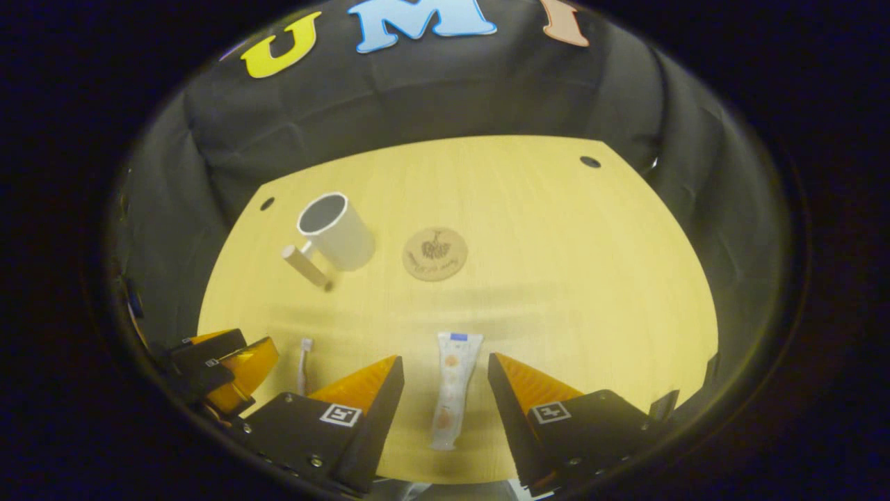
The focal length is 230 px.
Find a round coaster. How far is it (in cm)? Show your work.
Location: (434, 255)
Endpoints: (402, 254), (466, 254)
Span in the image = 466 - 402 = 64 px
Physical span ≈ 9.3 cm
Distance = focal length · physical span / span in the image = 230 · 9.3 / 64 = 33.4 cm
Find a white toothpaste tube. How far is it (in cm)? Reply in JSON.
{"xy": [459, 345], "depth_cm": 24.3}
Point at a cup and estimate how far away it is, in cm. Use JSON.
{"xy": [332, 227], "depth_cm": 24.4}
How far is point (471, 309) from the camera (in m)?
0.27
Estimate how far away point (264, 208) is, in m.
0.53
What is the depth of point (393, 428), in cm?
20.3
